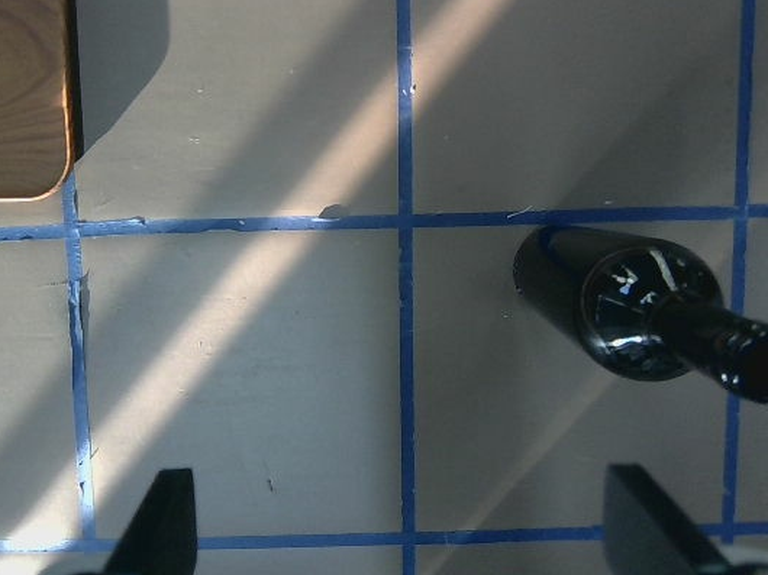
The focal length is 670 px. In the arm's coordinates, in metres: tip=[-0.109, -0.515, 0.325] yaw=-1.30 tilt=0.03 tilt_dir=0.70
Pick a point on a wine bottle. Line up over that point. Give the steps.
Wine bottle: at (636, 297)
Going straight down, the gripper lands at: (365, 284)
Offset right in the picture ≈ 0.125 m
Offset up in the picture ≈ 0.016 m
Picture right, in the arm's axes = (cos(yaw), sin(yaw)) = (cos(-1.30), sin(-1.30)) = (0.267, -0.964)
Picture up, in the arm's axes = (-sin(yaw), cos(yaw)) = (0.964, 0.267)
Move = offset right × picture right + offset up × picture up = 0.125 × (0.267, -0.964) + 0.016 × (0.964, 0.267) = (0.049, -0.116) m
Target = tip + move = (-0.109, -0.515) + (0.049, -0.116) = (-0.060, -0.631) m
Distance to move = √(0.049² + (-0.116)²) = 0.126 m
Already lined up (within 0.02 m)? 0.126 ≥ 0.02, so no
